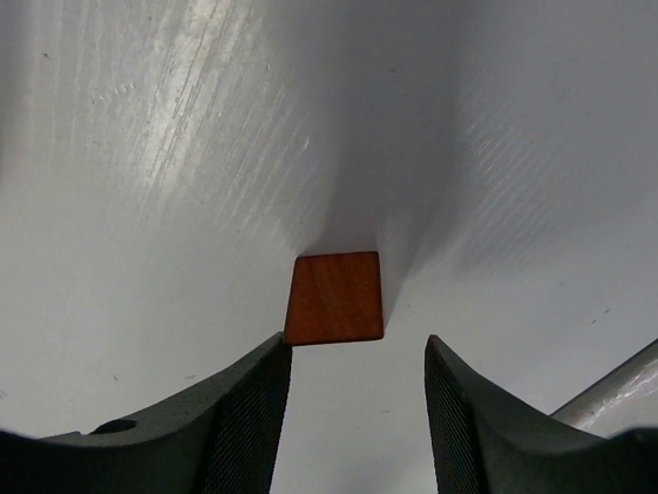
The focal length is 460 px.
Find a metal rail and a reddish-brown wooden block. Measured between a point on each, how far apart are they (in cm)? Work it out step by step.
Metal rail: pixel (655, 359), depth ≈ 20.3 cm
Reddish-brown wooden block: pixel (336, 297), depth ≈ 14.7 cm
Offset in the image plane ≈ 14.1 cm
Depth offset = 20.3 - 14.7 = 5.6 cm
Straight-line distance = sqrt(offset in the image plane^2 + depth offset^2) = sqrt(14.1^2 + 5.6^2) = 15.2 cm
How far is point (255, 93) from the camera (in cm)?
12.4
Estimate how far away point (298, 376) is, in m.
0.207
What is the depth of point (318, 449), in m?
0.250
